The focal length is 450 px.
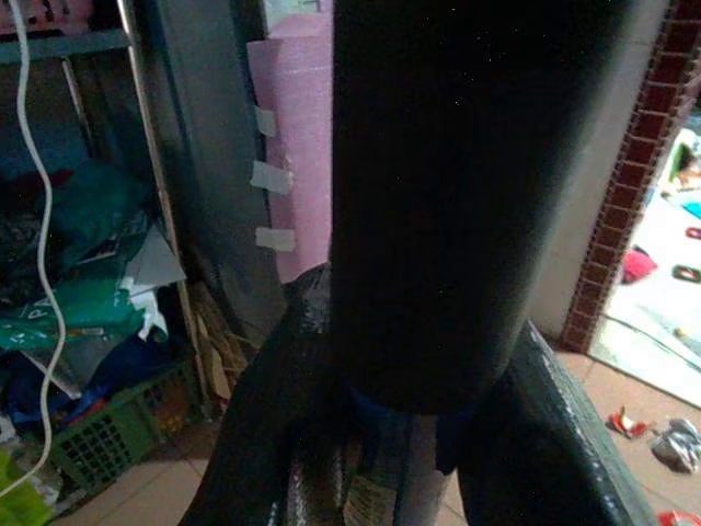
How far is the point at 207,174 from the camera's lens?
71.2cm

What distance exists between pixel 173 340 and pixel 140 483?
29.7cm

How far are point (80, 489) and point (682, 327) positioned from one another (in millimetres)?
1456

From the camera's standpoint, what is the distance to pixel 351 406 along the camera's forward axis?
0.065 meters

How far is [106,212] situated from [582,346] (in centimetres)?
110.3

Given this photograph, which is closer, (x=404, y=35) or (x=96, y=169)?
(x=404, y=35)

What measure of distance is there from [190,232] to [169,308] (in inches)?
6.12

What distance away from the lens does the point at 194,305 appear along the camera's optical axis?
0.883 m

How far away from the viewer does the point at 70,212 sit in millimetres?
756

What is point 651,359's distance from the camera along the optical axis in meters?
1.099

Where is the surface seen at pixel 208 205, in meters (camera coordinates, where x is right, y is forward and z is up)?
(-0.246, 0.759, 0.088)

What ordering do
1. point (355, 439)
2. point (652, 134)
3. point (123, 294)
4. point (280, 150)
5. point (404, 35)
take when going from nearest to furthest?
1. point (404, 35)
2. point (355, 439)
3. point (280, 150)
4. point (123, 294)
5. point (652, 134)

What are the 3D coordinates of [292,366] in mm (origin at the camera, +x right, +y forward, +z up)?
(-8, 61, -15)

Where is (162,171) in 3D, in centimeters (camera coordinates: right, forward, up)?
(-32.1, 74.8, 14.4)

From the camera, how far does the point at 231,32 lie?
519 millimetres

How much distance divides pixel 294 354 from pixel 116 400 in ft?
2.953

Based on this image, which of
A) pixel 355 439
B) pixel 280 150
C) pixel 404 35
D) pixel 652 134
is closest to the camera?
pixel 404 35

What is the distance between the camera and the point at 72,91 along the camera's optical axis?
2.802ft

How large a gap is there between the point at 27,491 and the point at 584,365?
117.3 centimetres

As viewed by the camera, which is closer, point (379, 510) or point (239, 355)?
point (379, 510)

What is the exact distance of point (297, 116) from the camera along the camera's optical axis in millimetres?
570

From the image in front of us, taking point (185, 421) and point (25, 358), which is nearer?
point (25, 358)

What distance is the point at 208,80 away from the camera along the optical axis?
0.590 m
